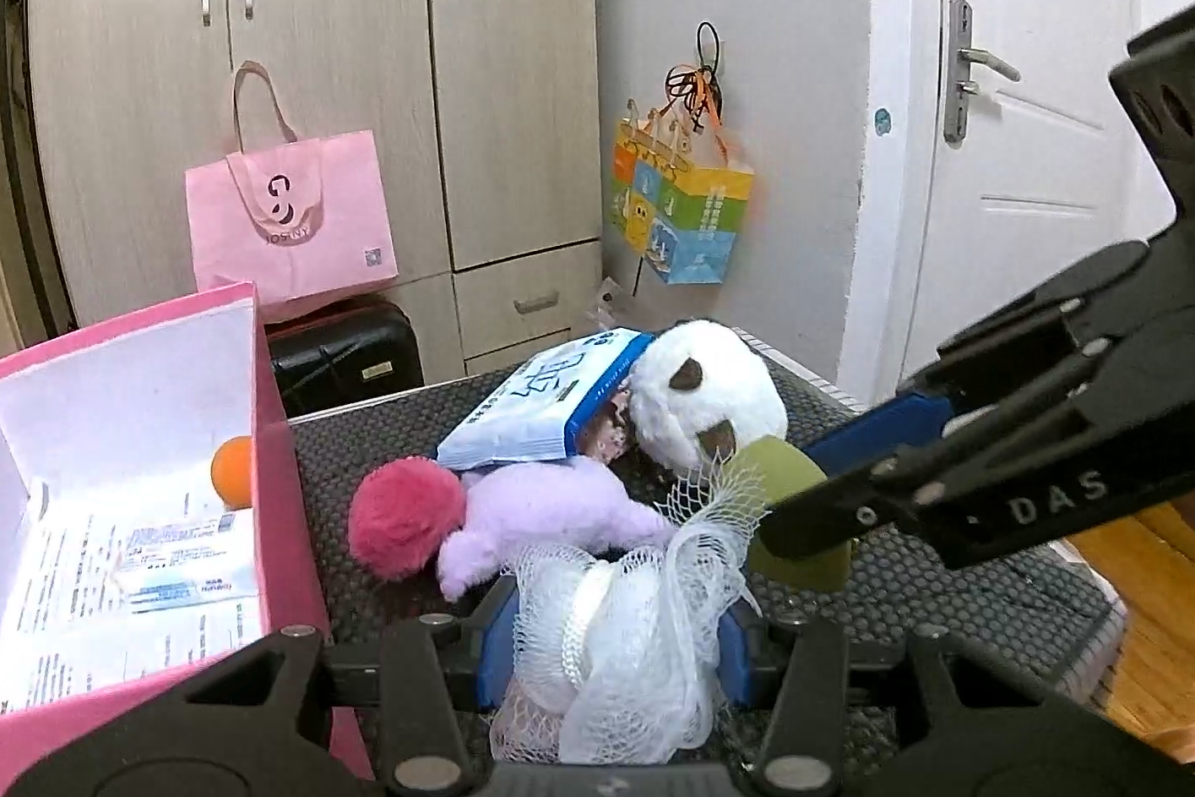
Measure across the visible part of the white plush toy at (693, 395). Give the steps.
Real size ≈ 7.4 cm
Opposite edges: (631, 419), (767, 367)
Size in the image = √((767 - 631)² + (419 - 367)²) = 146 px
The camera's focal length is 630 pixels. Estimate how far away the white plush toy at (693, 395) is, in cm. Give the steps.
Distance from the camera = focal length · real size / size in the image = 630 · 7.4 / 146 = 31.9 cm
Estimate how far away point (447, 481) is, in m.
0.275
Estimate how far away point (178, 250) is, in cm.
81.7
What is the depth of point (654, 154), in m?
0.909
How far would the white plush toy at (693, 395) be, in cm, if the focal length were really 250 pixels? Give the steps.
Distance from the camera = focal length · real size / size in the image = 250 · 7.4 / 146 = 12.7 cm
